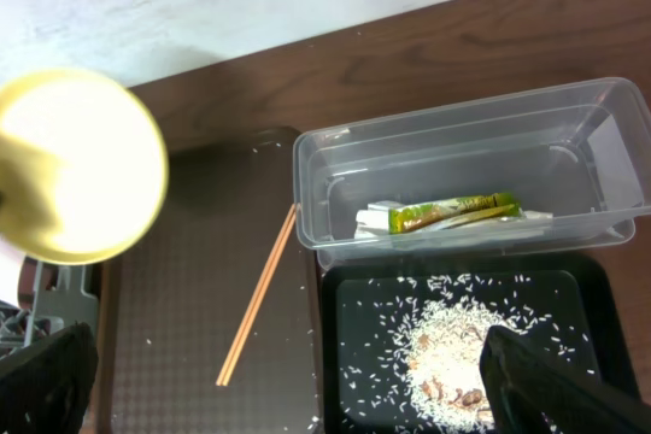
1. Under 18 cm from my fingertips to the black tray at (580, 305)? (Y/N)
N
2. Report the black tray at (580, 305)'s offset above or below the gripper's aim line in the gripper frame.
down: 16.8 cm
